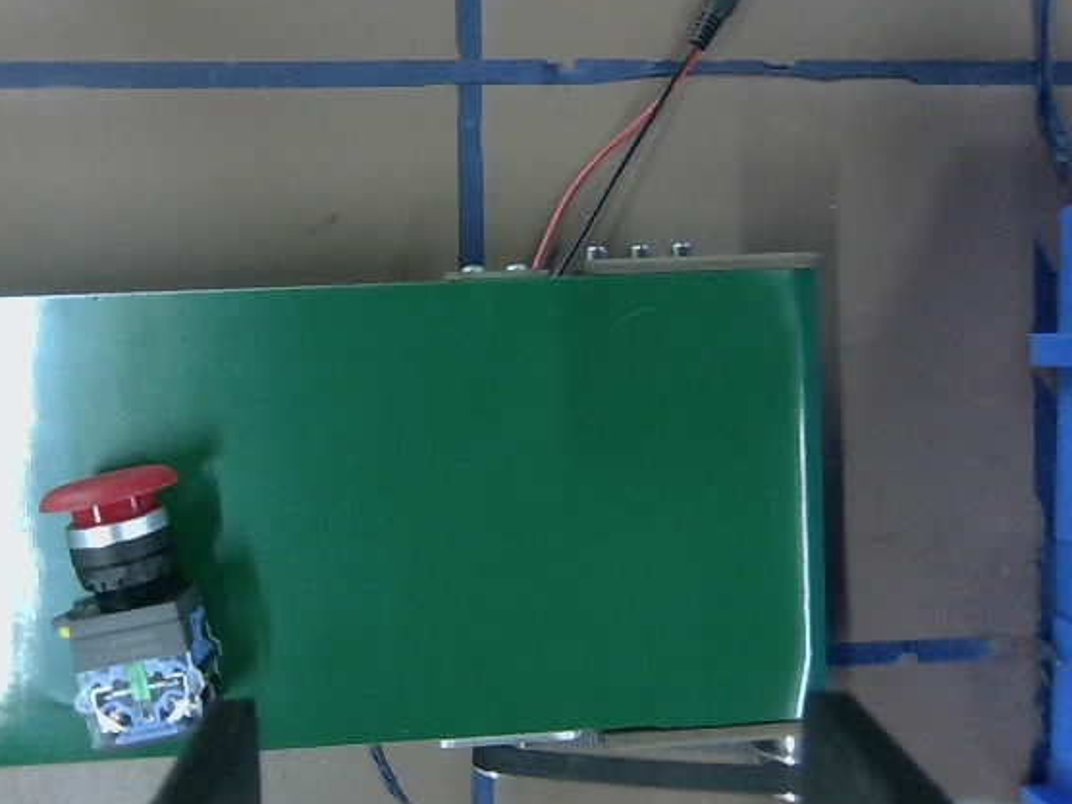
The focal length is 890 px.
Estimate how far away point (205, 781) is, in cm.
11.8
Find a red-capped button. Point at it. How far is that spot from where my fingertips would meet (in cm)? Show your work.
Where the fingertips would meet: pixel (526, 722), depth ≈ 16.0 cm
Red-capped button: pixel (110, 498), depth ≈ 27.1 cm
Ahead = object depth − fingertip depth = 27.1 − 16.0 = 11.1 cm
Right of the fingertips ≈ -11.9 cm
Down from the fingertips ≈ -2.6 cm
Total distance = √(ahead² + right² + down²) = √(11.1² + (-11.9)² + (-2.6)²) = 16.5 cm
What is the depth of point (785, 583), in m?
0.298
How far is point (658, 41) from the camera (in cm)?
35.7
